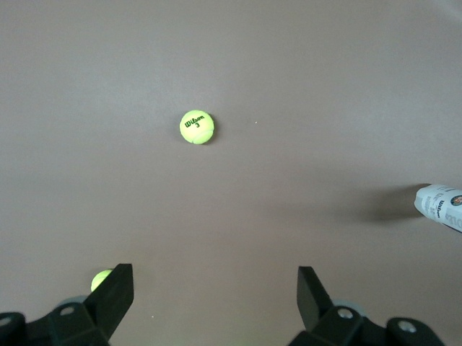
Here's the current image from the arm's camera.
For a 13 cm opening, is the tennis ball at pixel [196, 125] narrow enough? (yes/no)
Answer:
yes
